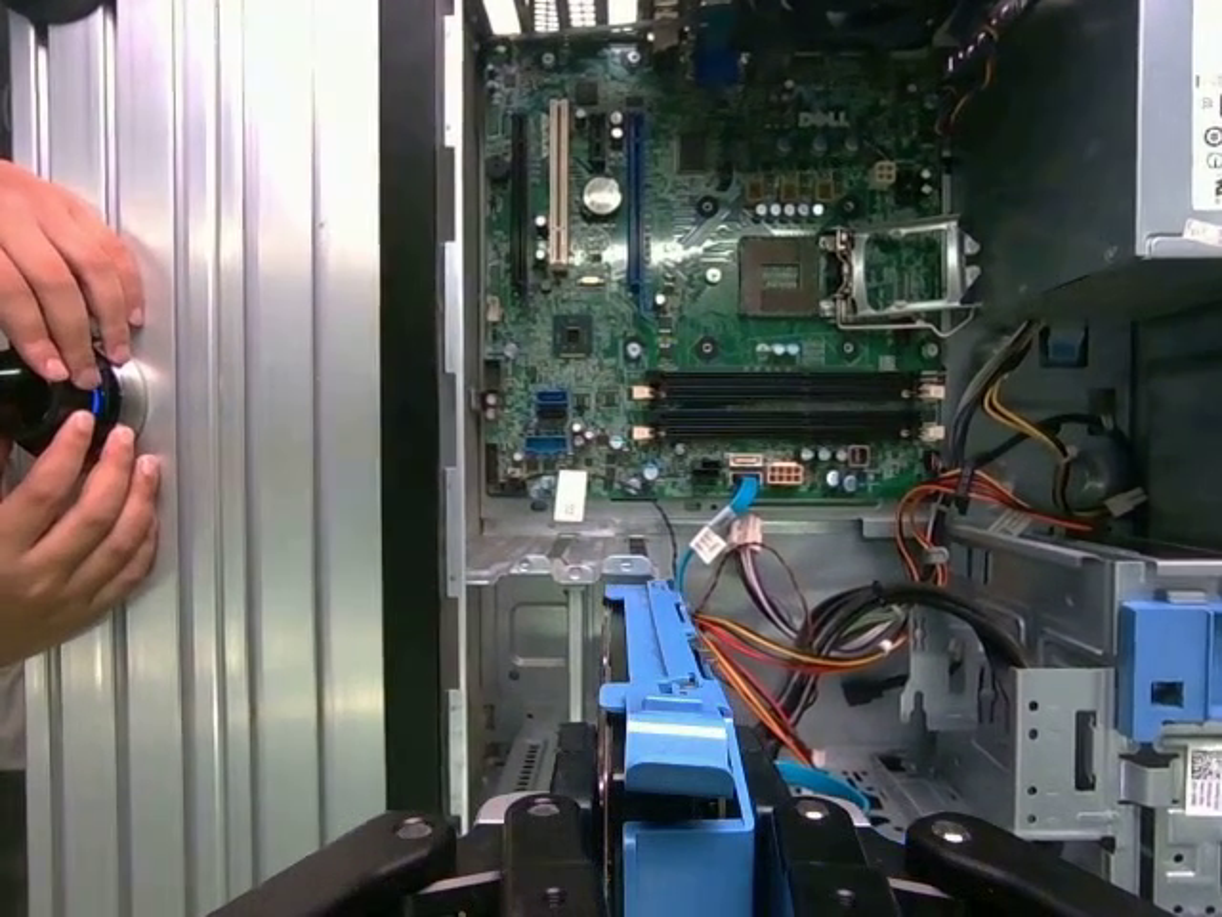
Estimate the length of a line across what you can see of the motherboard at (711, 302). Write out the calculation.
Physical span ≈ 21.5 cm
Edge pixels: (708, 493), (715, 88)
Apparent span = sqrt((715 - 708)^2 + (493 - 88)^2) = 405 px
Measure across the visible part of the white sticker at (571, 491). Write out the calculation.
Physical span ≈ 2.3 cm
Edge pixels: (567, 520), (574, 471)
Apparent span = sqrt((574 - 567)^2 + (520 - 471)^2) = 49 px
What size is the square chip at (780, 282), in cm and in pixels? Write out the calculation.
Physical span ≈ 4.1 cm
Edge pixels: (780, 237), (780, 316)
Apparent span = 316 - 237 = 79 px
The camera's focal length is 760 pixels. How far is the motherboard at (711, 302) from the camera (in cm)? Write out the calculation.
Depth = focal length * physical span / apparent span = 760 * 21.5 / 405 = 40.3 cm
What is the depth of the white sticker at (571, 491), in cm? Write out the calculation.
Depth = focal length * physical span / apparent span = 760 * 2.3 / 49 = 35.7 cm
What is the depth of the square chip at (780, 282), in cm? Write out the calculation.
Depth = focal length * physical span / apparent span = 760 * 4.1 / 79 = 39.4 cm
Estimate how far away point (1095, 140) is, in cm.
28.0
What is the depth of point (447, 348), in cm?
25.6
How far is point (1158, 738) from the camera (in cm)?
25.9
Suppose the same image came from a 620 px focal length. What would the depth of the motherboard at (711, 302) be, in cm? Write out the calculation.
Depth = focal length * physical span / apparent span = 620 * 21.5 / 405 = 32.9 cm
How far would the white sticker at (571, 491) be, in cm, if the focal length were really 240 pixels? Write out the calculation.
Depth = focal length * physical span / apparent span = 240 * 2.3 / 49 = 11.3 cm
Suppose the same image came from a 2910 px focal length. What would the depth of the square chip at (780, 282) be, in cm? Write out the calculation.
Depth = focal length * physical span / apparent span = 2910 * 4.1 / 79 = 151.0 cm
